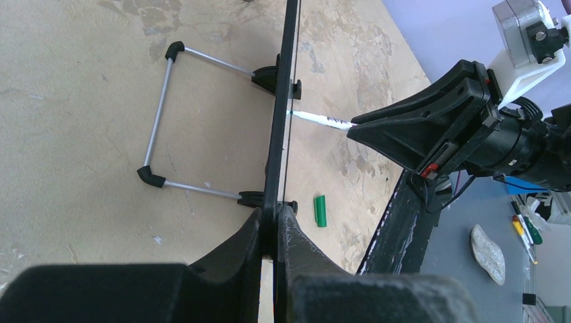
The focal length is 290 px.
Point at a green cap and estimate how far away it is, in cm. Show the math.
Position in the image: (320, 200)
Endpoints: (319, 196), (321, 227)
Size in pixels = √((321 - 319)² + (227 - 196)²) = 31 px
True size ≈ 4.0 cm
Distance = focal length × true size / size in pixels = 290 × 4.0 / 31 = 37.4 cm
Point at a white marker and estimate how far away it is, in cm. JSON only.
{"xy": [341, 124], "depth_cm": 31.1}
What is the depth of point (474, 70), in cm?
24.9
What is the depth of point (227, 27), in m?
0.367
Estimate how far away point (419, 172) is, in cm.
29.1
